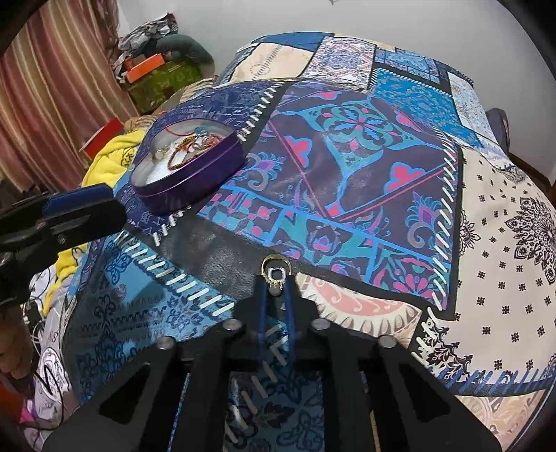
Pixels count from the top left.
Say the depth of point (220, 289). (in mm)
127 millimetres.
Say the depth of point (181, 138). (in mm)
192 millimetres.
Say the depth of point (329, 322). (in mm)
78 millimetres.
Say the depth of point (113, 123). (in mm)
856 millimetres.
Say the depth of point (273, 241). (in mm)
143 millimetres.
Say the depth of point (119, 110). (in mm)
1213 millimetres.
